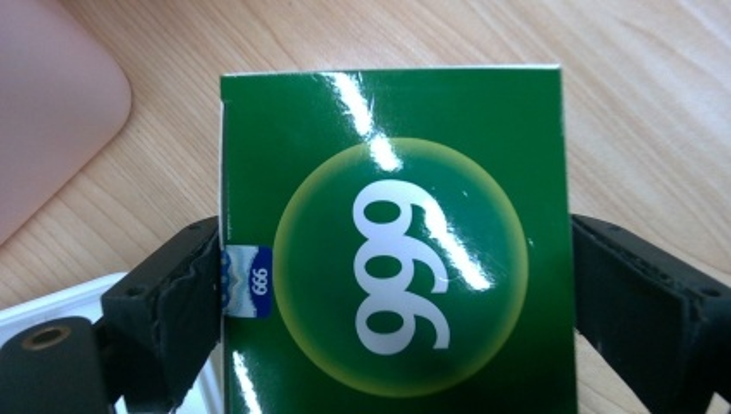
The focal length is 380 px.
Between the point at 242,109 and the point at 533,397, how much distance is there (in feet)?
0.280

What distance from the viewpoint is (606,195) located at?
0.511ft

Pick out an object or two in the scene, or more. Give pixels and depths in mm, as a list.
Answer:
- green box (392, 233): 78 mm

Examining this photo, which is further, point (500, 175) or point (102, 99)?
point (102, 99)

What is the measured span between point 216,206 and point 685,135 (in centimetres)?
19.9

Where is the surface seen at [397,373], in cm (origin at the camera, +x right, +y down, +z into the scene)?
(0.7, 3.4, 7.7)

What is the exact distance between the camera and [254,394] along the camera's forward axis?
78mm

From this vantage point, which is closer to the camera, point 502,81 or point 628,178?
point 502,81

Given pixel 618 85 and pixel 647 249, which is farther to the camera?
pixel 618 85

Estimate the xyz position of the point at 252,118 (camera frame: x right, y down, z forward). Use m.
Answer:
(-0.024, -0.019, 0.079)

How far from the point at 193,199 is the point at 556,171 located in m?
0.136

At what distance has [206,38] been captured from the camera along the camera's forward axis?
15.9 centimetres

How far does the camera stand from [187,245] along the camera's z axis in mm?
76

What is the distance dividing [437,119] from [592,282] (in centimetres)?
4.7

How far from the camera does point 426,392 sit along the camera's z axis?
3.03 inches

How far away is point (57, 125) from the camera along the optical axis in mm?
126

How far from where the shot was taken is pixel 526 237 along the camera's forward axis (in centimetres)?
7.7

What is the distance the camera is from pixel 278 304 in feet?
0.258
